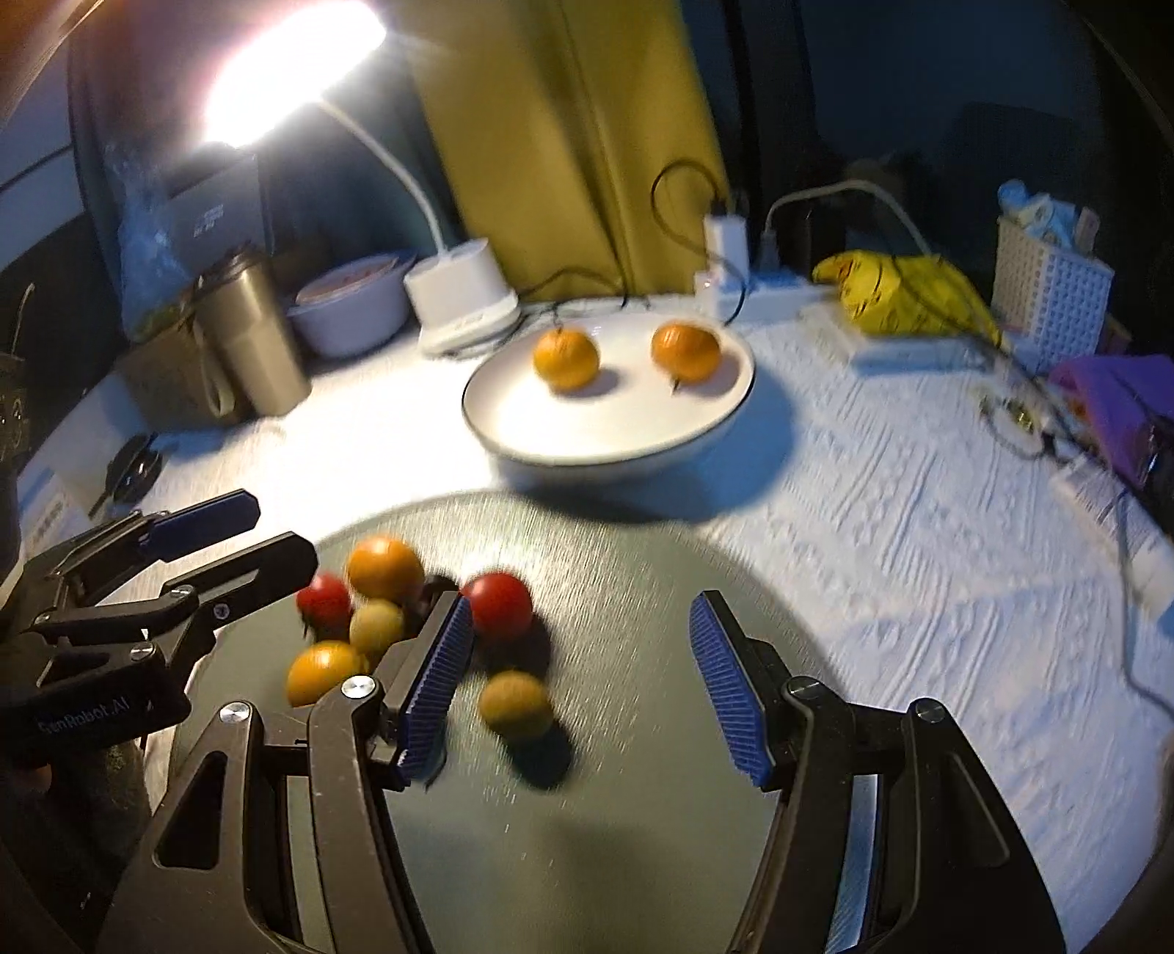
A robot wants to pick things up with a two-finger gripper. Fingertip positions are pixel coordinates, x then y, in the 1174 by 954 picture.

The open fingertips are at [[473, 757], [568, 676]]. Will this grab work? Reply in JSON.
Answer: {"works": true}

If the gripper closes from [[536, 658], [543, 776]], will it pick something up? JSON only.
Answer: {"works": true}

